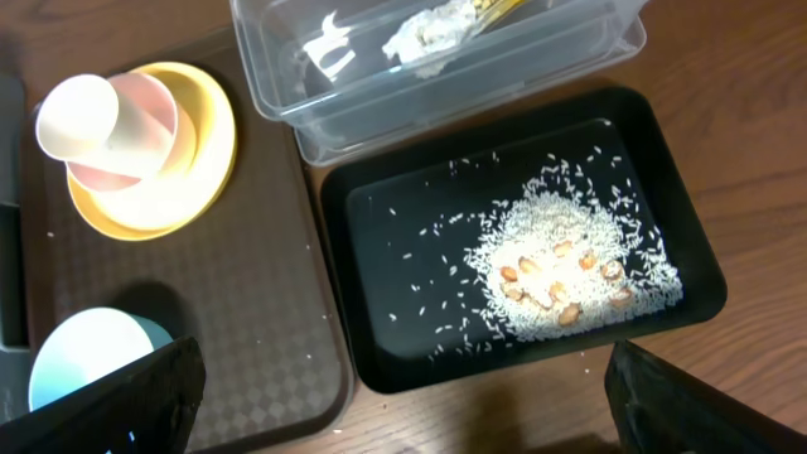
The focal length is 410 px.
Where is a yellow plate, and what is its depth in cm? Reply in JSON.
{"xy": [135, 215], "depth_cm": 39.7}
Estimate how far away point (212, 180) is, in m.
0.40
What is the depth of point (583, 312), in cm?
32.1
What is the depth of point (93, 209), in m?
0.40
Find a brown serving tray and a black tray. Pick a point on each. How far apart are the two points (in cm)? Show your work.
Brown serving tray: at (225, 281), depth ≈ 37.9 cm
Black tray: at (401, 180), depth ≈ 37.0 cm
Difference in the image plane ≈ 18.8 cm
Depth difference = 37.9 − 37.0 = 0.9 cm
Straight-line distance = √(difference in the image plane² + depth difference²) = √(18.8² + 0.9²) = 18.8 cm
